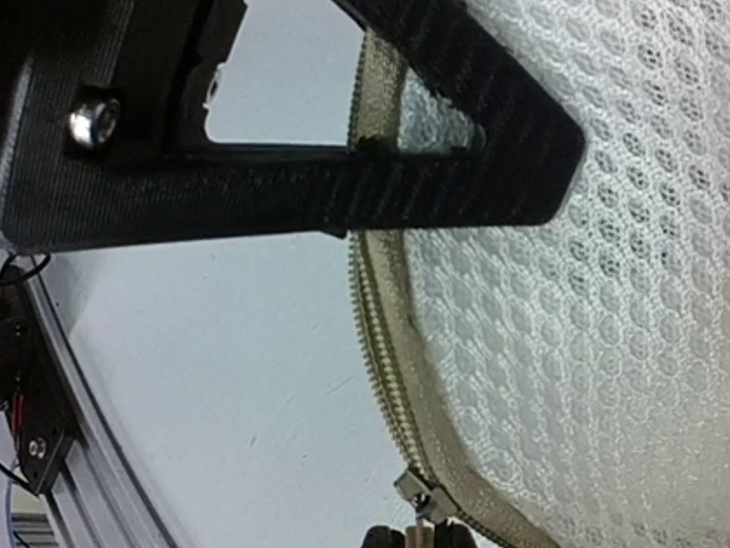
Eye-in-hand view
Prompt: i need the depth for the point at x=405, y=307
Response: 9.2 centimeters

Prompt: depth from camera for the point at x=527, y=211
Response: 8.3 centimeters

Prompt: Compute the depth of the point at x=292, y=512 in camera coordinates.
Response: 24.7 centimeters

